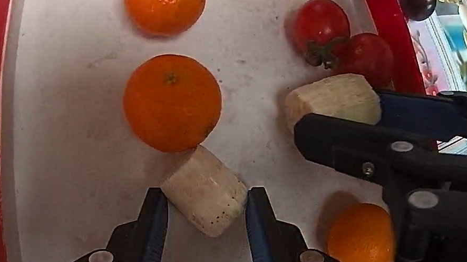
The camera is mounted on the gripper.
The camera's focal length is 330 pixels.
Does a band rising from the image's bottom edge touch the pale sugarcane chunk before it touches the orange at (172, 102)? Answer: yes
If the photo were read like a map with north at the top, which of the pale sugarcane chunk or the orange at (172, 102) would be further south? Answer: the pale sugarcane chunk
